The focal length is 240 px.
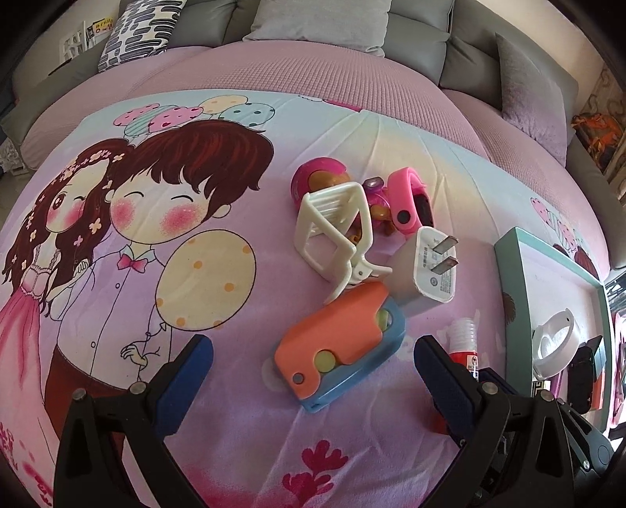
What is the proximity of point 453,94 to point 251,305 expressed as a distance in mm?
888

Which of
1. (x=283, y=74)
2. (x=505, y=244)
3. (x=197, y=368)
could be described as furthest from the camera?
(x=283, y=74)

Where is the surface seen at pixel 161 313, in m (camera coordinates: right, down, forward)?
(-0.086, 0.025, 0.117)

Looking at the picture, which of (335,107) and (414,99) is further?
(414,99)

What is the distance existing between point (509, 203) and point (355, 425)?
0.29 metres

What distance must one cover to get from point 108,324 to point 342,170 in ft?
0.56

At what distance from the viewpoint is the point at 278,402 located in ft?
0.35

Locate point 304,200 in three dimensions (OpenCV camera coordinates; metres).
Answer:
(-0.003, -0.030, 0.101)

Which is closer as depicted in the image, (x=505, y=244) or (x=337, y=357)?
(x=337, y=357)

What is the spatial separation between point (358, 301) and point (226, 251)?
82 mm

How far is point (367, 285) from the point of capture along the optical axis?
123 mm

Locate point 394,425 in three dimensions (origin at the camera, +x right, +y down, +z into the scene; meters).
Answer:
(0.045, 0.086, 0.107)

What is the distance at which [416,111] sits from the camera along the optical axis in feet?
0.99

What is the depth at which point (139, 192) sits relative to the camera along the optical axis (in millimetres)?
145

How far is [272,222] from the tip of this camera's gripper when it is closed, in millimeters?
72

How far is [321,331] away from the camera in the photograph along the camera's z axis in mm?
109

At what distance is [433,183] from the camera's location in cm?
19.4

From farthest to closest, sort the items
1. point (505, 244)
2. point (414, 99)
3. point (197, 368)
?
point (414, 99) > point (505, 244) > point (197, 368)

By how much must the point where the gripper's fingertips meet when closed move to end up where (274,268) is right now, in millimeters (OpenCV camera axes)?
(-21, -35, 8)

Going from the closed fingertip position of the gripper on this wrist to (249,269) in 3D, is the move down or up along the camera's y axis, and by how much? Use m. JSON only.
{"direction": "up", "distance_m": 0.035}

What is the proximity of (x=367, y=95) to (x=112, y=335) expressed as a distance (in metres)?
0.42

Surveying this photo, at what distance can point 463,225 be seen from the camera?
178 millimetres

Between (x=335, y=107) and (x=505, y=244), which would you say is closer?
(x=505, y=244)

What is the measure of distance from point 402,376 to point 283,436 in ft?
0.24

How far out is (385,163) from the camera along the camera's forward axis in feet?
0.64

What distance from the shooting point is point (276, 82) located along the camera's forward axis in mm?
283

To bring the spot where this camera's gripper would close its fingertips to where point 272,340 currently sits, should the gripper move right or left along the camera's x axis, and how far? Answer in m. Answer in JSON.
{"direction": "left", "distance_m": 0.020}
